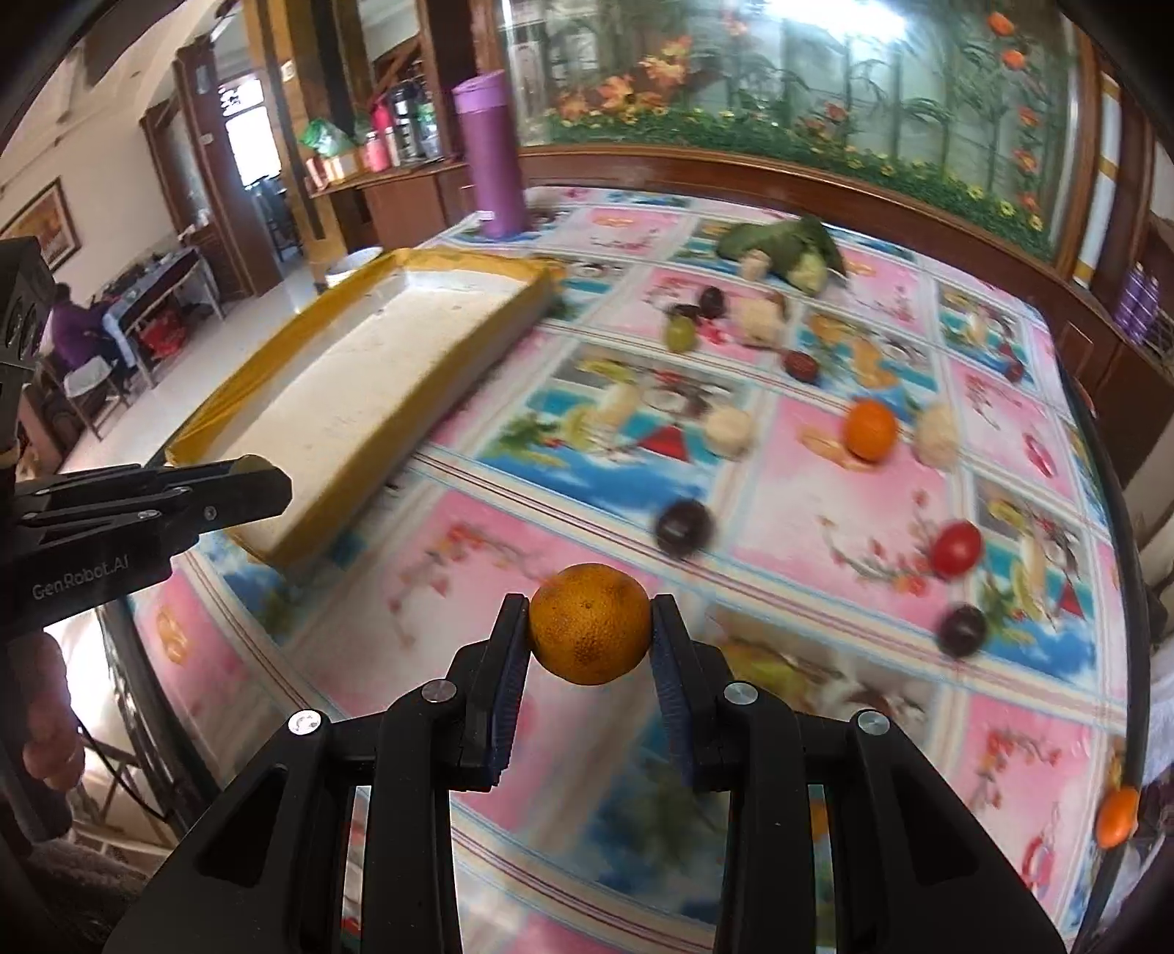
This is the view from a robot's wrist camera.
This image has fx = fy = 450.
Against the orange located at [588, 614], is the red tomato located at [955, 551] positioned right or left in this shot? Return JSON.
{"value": "right"}
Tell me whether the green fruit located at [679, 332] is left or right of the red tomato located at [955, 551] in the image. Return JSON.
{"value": "left"}
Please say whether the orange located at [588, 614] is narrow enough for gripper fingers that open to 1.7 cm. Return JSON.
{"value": false}
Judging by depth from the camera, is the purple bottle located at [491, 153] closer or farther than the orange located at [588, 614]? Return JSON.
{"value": "farther"}
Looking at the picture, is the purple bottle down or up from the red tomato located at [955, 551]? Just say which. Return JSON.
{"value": "up"}
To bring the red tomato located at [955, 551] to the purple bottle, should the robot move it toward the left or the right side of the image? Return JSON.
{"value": "left"}
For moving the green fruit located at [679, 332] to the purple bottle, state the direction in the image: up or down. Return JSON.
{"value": "up"}
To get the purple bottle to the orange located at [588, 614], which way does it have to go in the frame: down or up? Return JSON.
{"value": "down"}
